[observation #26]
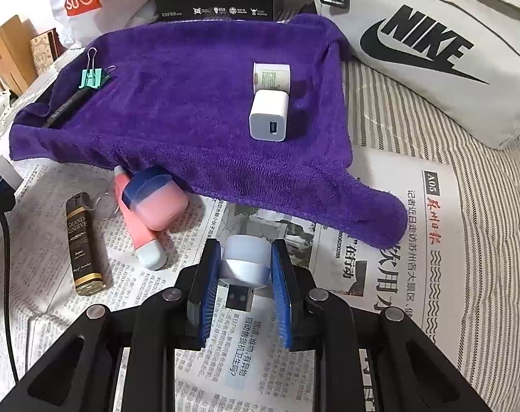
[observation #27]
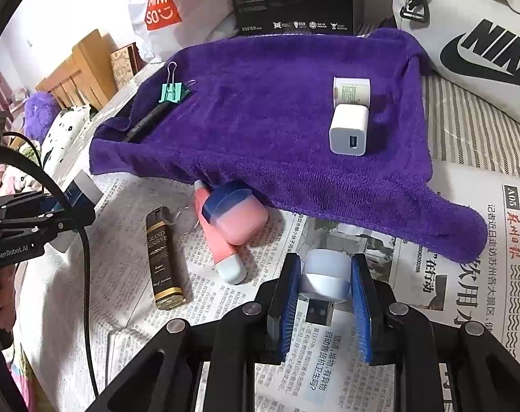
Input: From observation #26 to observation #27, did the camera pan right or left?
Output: left
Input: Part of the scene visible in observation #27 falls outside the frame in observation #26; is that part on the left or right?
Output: left
